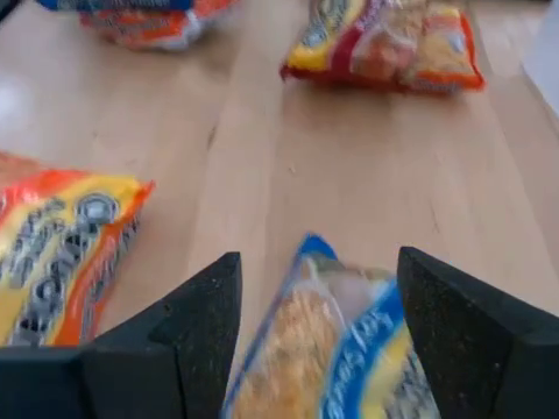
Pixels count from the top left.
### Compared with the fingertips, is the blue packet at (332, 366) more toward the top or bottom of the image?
Bottom

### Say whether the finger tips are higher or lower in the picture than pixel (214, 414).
Higher

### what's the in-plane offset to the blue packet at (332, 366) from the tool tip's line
Right: 11 millimeters and down: 67 millimeters

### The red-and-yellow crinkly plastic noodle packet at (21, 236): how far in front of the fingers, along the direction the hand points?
69 millimeters

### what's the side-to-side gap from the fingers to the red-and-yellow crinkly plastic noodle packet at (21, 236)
Left: 136 millimeters

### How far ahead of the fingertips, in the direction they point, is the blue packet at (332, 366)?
36 millimeters

